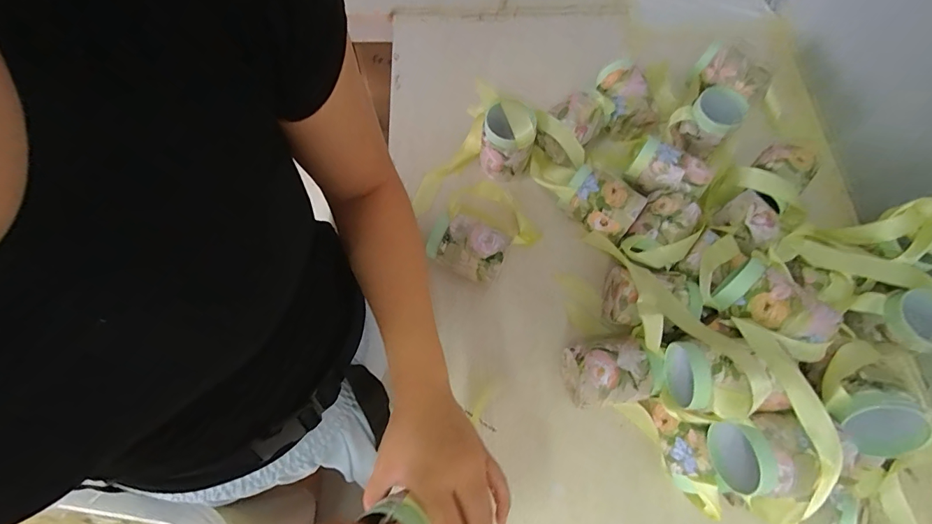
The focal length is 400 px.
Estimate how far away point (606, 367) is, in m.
0.442
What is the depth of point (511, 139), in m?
0.533
